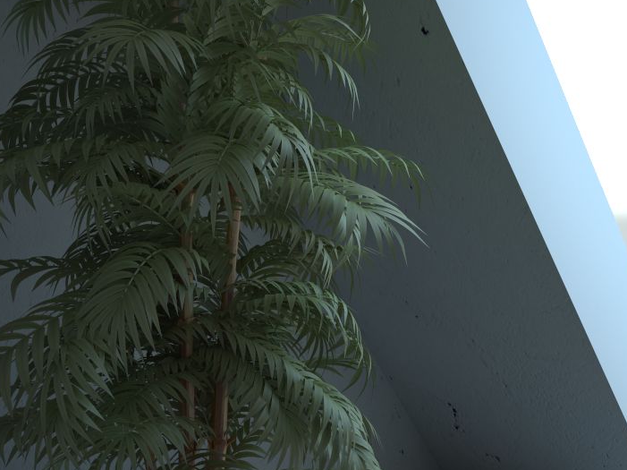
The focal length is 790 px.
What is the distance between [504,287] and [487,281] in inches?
2.4

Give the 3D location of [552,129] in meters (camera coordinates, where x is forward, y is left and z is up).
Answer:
(2.22, -0.68, 0.30)

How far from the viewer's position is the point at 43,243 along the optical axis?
97.0 inches

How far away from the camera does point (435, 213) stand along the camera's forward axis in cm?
244

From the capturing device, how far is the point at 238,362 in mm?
1467

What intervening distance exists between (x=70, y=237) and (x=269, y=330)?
1.05 metres

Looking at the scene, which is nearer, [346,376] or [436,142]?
[436,142]

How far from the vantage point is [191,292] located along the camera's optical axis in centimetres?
146

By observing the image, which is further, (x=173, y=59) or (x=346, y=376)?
(x=346, y=376)

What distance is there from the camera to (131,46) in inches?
45.4

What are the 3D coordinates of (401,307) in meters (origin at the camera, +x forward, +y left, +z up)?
(2.92, -0.32, -0.27)

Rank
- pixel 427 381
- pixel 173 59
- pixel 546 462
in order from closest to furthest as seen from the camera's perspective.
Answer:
pixel 173 59
pixel 546 462
pixel 427 381

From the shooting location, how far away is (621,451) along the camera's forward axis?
8.46 ft

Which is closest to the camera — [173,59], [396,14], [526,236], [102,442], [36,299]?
[173,59]

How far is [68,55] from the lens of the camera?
5.92ft

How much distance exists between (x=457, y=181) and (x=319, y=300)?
38.6 inches

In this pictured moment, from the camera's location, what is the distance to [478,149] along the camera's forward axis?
214cm

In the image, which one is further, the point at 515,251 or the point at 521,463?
the point at 521,463

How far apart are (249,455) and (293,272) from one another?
16.4 inches

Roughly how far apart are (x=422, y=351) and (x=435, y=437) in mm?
582

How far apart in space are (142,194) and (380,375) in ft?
7.06

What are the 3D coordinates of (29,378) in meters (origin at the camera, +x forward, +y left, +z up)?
(1.20, 0.42, -0.21)

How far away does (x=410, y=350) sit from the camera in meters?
3.07
